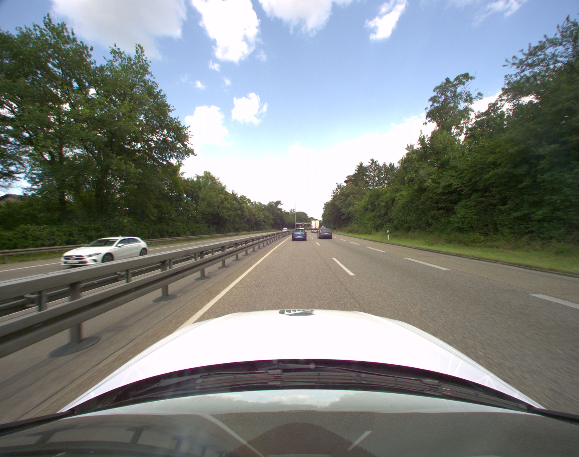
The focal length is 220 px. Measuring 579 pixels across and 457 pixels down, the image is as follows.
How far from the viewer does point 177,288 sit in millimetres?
5912

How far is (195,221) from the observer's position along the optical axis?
4236cm

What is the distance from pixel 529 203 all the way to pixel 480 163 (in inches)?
160

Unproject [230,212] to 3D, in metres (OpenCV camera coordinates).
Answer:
(-15.40, -3.54, 52.78)

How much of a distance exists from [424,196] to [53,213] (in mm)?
33839

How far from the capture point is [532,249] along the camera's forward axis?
32.8 feet

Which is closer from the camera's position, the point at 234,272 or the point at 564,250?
the point at 234,272

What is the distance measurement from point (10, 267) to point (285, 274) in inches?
578

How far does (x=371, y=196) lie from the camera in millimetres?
36567

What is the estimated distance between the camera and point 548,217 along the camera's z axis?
10.1 m

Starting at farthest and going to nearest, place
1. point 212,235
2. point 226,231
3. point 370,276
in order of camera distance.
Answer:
point 226,231 → point 212,235 → point 370,276

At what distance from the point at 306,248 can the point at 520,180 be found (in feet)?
40.4

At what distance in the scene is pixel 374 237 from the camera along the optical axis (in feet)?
89.3

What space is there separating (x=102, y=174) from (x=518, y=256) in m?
29.4

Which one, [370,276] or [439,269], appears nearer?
[370,276]

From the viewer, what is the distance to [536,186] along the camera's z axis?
10511 mm

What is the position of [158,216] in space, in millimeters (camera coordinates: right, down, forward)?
(-18479, -1479, 29665)

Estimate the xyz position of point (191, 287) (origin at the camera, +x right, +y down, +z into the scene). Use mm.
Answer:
(-2774, 1622, 5902)

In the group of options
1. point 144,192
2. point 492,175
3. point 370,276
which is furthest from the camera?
point 144,192

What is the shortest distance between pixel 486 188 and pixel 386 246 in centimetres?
710

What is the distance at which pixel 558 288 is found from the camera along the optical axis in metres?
5.30

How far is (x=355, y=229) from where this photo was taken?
41604 mm

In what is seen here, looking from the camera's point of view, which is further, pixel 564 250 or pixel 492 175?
pixel 492 175
